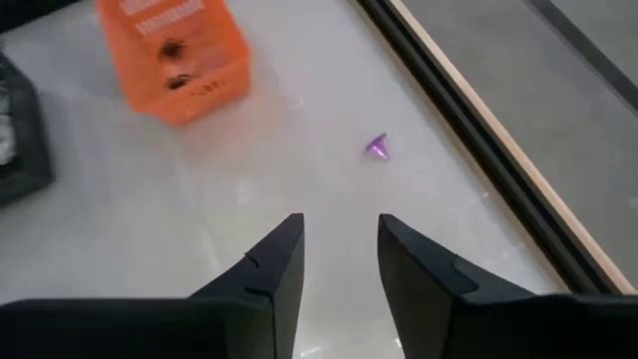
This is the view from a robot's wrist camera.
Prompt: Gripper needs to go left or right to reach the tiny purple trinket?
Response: Right

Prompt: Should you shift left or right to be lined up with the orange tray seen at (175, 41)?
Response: Left

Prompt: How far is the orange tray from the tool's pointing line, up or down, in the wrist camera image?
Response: Up by 7.1 cm

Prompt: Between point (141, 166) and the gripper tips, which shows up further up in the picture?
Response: Point (141, 166)

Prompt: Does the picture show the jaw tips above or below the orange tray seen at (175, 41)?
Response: Below

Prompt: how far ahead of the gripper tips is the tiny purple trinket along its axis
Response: 19.4 cm

